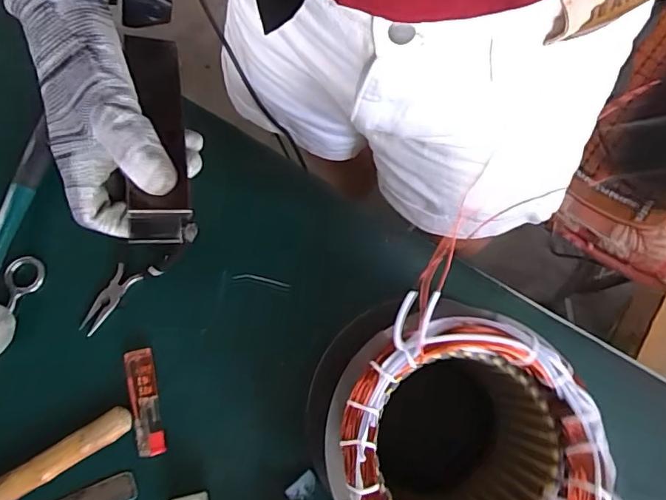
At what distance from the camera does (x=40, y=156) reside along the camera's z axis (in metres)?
0.449

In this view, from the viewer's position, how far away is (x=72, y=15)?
0.852ft

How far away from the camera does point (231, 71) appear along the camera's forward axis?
571mm

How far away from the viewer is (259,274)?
454mm

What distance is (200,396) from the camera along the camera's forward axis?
43.1 centimetres

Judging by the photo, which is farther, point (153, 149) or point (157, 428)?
point (157, 428)

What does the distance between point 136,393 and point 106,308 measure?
0.079 metres

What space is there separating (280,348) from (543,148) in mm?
290

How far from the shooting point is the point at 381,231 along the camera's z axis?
47.8cm

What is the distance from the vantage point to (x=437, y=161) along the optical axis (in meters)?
0.467

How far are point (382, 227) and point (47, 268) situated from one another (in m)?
0.303

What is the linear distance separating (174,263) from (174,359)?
83mm

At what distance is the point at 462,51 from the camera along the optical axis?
0.308 metres

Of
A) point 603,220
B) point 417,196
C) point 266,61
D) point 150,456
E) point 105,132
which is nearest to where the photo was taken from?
point 105,132

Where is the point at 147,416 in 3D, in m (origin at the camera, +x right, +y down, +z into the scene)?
(-0.152, 0.136, 0.418)

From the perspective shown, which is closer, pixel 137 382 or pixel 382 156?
pixel 137 382

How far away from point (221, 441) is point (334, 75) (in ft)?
1.033

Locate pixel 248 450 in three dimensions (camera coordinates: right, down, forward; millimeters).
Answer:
(-70, 166, 421)

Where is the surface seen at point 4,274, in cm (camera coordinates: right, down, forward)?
(-28.2, 2.1, 43.7)

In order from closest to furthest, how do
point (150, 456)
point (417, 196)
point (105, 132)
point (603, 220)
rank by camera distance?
point (105, 132), point (150, 456), point (417, 196), point (603, 220)

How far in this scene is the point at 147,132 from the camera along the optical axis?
0.858 ft

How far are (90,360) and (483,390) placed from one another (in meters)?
0.330

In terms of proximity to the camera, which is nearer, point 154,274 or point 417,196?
point 154,274
